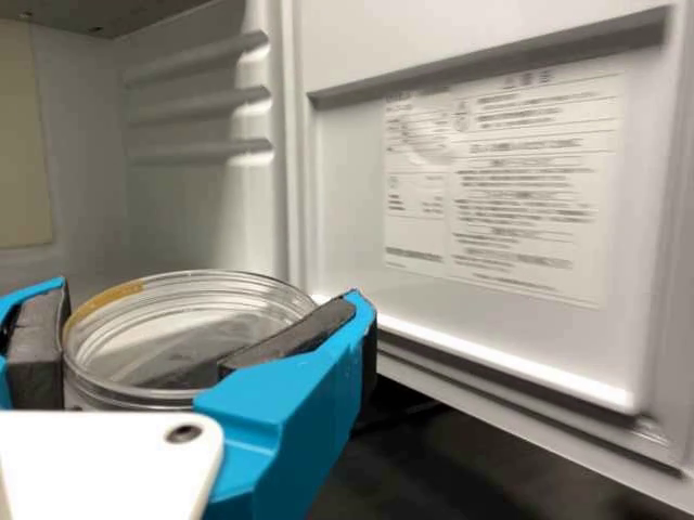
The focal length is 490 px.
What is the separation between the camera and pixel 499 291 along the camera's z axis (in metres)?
0.275

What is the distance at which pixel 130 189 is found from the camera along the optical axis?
0.585 meters

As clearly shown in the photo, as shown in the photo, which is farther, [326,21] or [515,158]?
[326,21]

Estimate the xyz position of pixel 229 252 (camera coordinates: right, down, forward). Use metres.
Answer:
(-0.113, -0.003, 0.482)

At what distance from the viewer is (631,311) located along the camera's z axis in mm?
222

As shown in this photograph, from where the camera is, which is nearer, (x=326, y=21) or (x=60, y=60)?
(x=326, y=21)

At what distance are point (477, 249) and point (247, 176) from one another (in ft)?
0.787

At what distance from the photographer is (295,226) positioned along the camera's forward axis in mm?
425

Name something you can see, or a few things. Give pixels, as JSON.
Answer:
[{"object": "dish", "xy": [175, 326]}]

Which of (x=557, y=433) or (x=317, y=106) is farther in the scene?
(x=317, y=106)

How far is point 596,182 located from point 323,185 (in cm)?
21.1

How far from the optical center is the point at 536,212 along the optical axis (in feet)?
0.825

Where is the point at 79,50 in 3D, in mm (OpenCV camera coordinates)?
(-291, -228, 542)

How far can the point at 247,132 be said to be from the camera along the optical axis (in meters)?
0.435

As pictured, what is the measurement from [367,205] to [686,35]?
8.11 inches

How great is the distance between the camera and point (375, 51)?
12.64 inches

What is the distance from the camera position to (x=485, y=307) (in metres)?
0.285

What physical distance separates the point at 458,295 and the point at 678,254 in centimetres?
12.0
